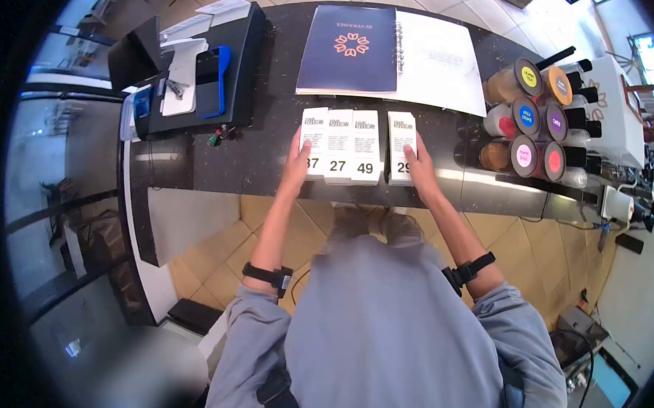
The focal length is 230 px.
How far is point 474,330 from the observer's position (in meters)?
0.198

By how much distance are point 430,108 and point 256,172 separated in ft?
1.633

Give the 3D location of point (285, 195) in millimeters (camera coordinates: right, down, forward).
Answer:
(-86, -17, 465)

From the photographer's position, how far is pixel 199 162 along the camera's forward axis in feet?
2.019

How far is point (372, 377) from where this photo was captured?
175 mm

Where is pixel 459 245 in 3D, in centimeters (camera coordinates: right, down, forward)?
(25.1, 8.1, 37.4)

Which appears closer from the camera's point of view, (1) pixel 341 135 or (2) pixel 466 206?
(1) pixel 341 135

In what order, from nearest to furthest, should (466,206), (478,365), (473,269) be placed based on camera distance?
(478,365) < (473,269) < (466,206)

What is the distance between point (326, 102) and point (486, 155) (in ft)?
1.478

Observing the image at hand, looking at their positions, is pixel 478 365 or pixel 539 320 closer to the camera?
pixel 478 365

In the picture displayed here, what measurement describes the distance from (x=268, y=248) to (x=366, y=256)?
8.32 inches

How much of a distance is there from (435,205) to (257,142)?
47.7 cm

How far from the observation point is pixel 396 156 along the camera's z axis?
1.614ft

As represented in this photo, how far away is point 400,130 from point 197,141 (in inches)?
23.22

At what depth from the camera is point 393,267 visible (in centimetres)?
41.1

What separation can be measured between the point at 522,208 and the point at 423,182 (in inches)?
17.93

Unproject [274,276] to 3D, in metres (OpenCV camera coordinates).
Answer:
(-0.101, 0.138, 0.408)

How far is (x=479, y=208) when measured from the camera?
1.813ft

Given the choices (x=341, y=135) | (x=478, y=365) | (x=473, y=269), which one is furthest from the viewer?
(x=341, y=135)

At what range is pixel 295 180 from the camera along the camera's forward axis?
0.476 m

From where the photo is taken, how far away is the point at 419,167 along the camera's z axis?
44.1 centimetres

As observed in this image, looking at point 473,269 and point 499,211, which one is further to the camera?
point 499,211

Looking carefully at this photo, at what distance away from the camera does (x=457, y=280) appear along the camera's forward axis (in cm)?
37.9
